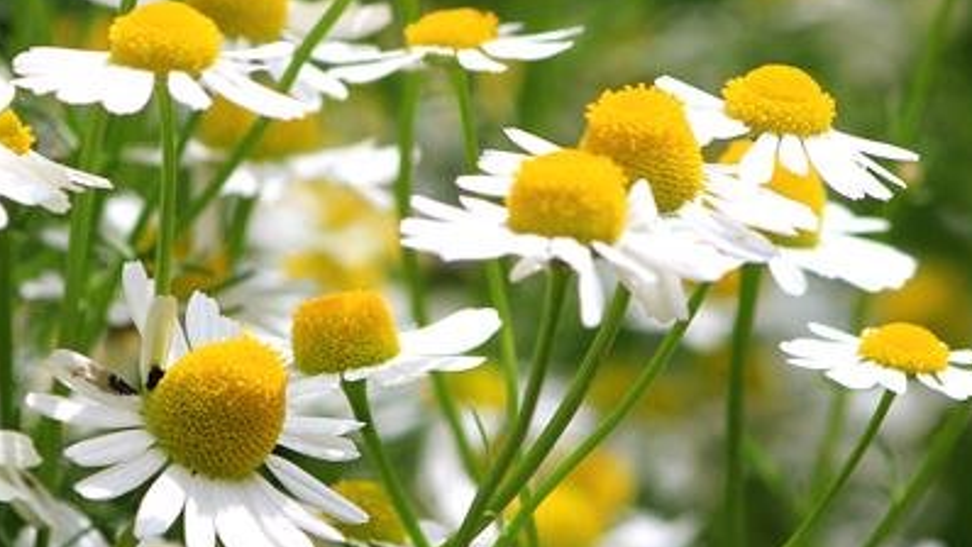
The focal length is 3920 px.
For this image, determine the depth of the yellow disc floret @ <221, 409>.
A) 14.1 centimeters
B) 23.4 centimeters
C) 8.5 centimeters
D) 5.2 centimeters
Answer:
B
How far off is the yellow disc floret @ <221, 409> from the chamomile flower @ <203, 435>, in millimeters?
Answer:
2 millimeters
